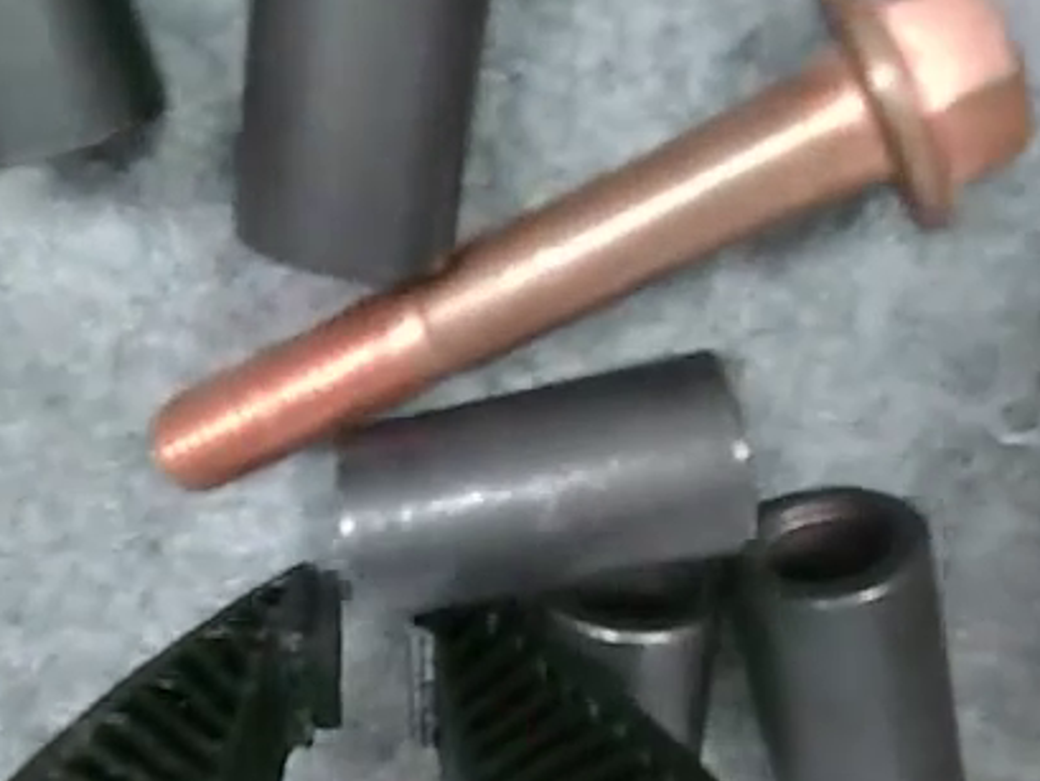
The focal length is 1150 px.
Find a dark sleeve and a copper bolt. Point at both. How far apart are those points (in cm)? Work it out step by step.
Dark sleeve: pixel (542, 487), depth ≈ 9.7 cm
Copper bolt: pixel (619, 204), depth ≈ 9.0 cm
Offset across the image ≈ 2.3 cm
Depth offset = 9.7 − 9.0 = 0.7 cm
Distance = √(offset across the image² + depth offset²) = √(2.3² + 0.7²) = 2.4 cm
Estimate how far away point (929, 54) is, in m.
0.08
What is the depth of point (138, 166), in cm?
10.1
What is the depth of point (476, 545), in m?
0.10
